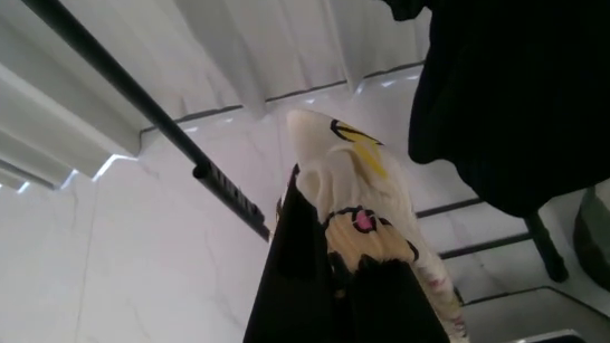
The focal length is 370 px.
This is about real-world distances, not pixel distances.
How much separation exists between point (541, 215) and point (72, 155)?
5.443 feet

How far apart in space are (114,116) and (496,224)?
1.390 meters

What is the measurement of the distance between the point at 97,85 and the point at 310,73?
76.3cm

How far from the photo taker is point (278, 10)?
42.94 inches

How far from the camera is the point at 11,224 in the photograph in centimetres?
145.3

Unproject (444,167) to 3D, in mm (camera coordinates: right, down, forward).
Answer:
(462, -14, 1223)

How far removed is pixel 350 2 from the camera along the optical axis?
111.4cm

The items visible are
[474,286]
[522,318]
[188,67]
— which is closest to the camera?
[522,318]

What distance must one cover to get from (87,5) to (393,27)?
950 mm

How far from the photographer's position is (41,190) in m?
1.498

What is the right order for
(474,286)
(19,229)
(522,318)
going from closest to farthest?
(522,318) → (474,286) → (19,229)

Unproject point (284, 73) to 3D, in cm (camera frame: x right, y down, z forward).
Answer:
(-7.8, -36.7, 135.8)

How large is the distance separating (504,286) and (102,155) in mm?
1519

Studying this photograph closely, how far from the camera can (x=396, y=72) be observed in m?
1.406

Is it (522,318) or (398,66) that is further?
(398,66)

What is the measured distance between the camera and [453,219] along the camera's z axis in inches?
45.15

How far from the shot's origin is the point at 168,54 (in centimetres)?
118.4

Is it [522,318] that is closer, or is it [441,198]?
[522,318]

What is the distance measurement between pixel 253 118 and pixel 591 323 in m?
1.180

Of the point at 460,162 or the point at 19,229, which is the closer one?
the point at 460,162

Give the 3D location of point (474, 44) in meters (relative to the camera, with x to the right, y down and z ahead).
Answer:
(0.230, -0.173, 0.501)

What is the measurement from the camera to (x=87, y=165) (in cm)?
144.6

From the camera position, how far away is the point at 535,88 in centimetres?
48.3
